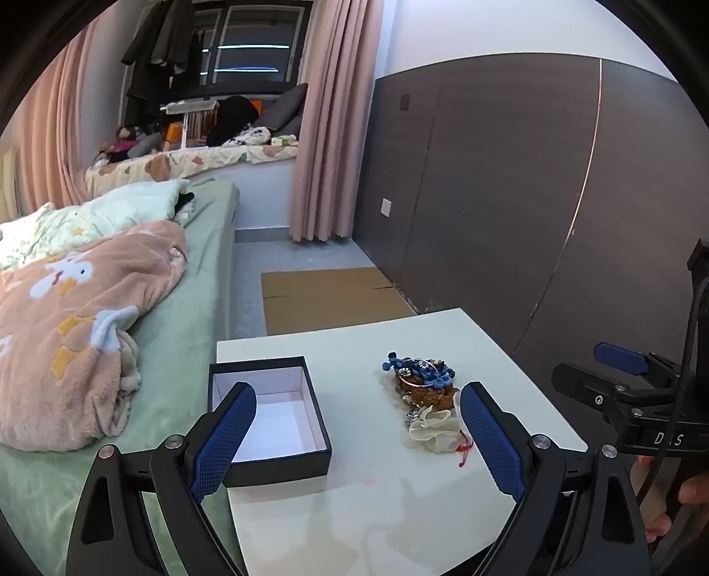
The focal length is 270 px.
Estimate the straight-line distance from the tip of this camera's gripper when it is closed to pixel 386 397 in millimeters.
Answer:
213

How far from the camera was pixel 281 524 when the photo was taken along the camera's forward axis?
0.179m

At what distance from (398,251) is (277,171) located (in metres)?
0.915

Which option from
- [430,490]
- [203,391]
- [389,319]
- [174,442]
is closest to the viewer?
[174,442]

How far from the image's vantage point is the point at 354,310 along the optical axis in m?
1.228

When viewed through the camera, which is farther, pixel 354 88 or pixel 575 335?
pixel 354 88

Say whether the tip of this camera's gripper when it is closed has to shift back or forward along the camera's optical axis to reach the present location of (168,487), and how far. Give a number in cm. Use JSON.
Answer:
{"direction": "back", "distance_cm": 8.4}

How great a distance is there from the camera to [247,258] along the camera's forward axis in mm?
1511

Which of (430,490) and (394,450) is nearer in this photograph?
(430,490)

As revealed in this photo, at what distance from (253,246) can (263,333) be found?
2.871 ft

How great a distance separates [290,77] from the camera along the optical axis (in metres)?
1.770

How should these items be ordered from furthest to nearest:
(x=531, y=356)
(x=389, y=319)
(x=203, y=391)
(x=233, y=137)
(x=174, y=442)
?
1. (x=233, y=137)
2. (x=389, y=319)
3. (x=531, y=356)
4. (x=203, y=391)
5. (x=174, y=442)

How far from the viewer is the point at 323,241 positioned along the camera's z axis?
1850 millimetres

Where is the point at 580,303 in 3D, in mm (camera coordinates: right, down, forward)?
(580, -11, 531)

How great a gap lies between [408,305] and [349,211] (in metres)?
0.788

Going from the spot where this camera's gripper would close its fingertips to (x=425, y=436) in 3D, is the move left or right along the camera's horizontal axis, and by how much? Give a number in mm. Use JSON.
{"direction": "right", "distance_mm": 73}

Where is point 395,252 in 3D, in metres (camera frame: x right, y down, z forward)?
(0.206, -0.291, 1.398)

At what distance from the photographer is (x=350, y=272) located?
1518 mm

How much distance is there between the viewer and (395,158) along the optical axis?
1.278 meters

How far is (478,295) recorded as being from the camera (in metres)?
0.894

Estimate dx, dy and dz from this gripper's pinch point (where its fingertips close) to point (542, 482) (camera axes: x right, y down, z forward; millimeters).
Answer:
(50, 12, -82)

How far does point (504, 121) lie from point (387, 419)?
93.3cm

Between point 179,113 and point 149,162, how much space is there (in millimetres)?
358

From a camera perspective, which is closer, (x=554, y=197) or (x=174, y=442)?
(x=174, y=442)

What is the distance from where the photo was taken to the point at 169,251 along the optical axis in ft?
1.580

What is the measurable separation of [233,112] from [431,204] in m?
1.553

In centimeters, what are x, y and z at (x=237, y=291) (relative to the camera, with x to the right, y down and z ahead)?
(-57.6, -8.1, 123.1)
